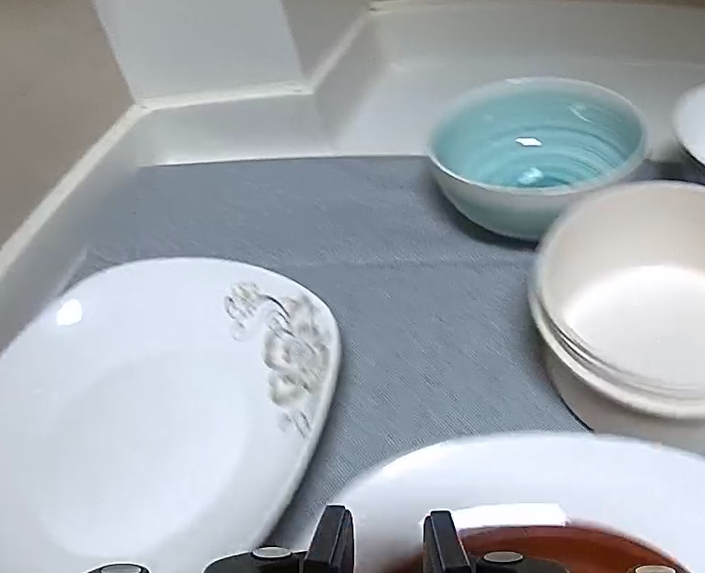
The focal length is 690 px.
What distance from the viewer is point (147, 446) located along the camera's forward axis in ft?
1.015

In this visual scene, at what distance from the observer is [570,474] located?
23.5 centimetres

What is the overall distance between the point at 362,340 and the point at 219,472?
101 mm

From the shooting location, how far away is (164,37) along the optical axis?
470mm

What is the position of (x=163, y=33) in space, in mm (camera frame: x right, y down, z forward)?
(-139, -188, 468)

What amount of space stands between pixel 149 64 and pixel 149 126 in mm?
51

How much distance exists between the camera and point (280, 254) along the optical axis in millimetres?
406

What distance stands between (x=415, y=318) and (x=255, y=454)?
0.363ft

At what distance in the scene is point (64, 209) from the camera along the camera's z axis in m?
0.443

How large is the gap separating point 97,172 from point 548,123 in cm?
31.3

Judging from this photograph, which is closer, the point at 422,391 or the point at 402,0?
the point at 422,391

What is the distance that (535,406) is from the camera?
11.47 inches

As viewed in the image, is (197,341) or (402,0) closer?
(197,341)

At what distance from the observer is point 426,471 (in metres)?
0.246

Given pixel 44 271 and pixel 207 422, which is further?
pixel 44 271

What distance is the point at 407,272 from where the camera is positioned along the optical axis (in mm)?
372

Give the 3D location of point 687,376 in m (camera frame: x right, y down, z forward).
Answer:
(0.148, 0.037, 0.276)

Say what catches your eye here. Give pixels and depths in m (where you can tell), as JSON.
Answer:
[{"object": "grey mat", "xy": [423, 298], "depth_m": 0.355}, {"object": "brown dish", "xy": [543, 543]}]
